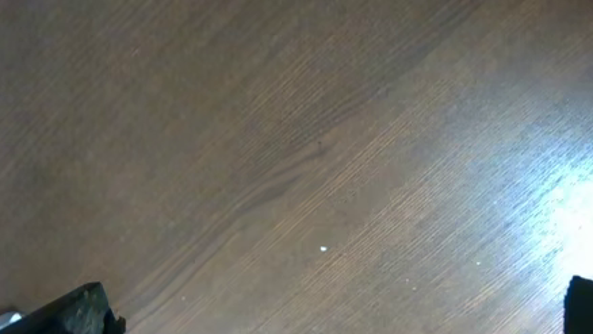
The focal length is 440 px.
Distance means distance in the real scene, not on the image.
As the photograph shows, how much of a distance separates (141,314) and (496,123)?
346mm

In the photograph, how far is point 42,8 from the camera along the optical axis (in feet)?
1.20

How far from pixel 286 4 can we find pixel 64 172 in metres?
0.24

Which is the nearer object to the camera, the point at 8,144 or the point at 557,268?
the point at 557,268

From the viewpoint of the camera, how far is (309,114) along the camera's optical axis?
1.185 ft

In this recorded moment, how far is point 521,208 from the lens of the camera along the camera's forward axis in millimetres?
357

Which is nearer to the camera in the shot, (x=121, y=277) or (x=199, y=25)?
(x=199, y=25)

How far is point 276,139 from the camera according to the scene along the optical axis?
0.37 meters

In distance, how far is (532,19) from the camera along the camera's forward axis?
33.3 cm

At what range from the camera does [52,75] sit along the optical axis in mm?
374

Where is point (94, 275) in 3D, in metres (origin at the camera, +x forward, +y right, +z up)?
(0.399, -0.177, -0.095)

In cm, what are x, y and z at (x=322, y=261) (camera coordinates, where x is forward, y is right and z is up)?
(38.0, 2.3, -8.1)

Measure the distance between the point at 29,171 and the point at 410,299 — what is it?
34.6 centimetres

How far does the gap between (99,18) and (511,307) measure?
42.3 centimetres

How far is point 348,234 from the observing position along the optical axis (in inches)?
14.73

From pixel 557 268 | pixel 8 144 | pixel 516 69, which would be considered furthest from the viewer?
pixel 8 144

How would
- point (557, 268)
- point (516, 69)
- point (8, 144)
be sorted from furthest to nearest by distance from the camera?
point (8, 144), point (557, 268), point (516, 69)

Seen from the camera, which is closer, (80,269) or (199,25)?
(199,25)

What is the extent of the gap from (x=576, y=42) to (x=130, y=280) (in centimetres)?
42.3

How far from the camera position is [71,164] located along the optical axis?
385 millimetres

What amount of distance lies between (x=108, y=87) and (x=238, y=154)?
0.12 metres

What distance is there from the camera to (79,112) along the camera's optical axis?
1.237ft

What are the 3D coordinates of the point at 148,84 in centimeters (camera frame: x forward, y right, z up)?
(36.9, -12.2, 6.9)
